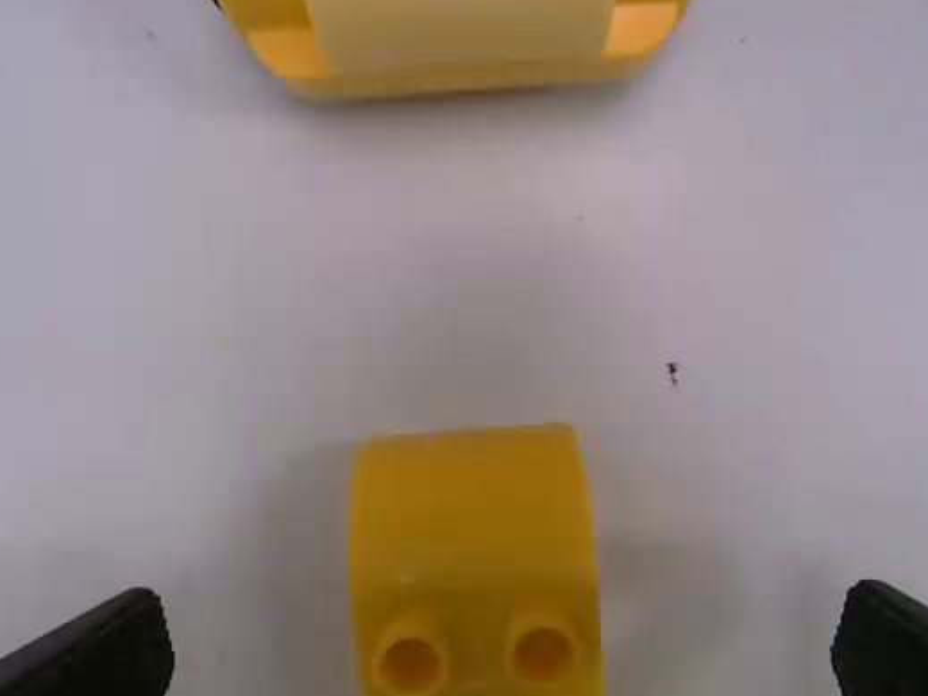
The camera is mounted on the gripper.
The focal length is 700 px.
The lateral move that lines the hand up with the loose yellow block at (476, 578) is 3 millimetres to the left.
The up/down move of the end effector in its own frame that lines it up with the loose yellow block at (476, 578) is 14 millimetres up.
